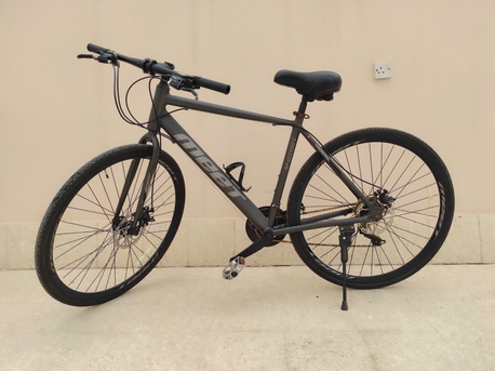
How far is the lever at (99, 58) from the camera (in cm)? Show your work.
Endpoints: (77, 55), (119, 62)
Physical size ~ 16.2 cm
Size in pixels = sqrt((119 - 77)**2 + (62 - 55)**2) = 43 px
Focal length ~ 360 px
Depth = focal length * physical size / size in pixels = 360 * 16.2 / 43 = 135.6 cm
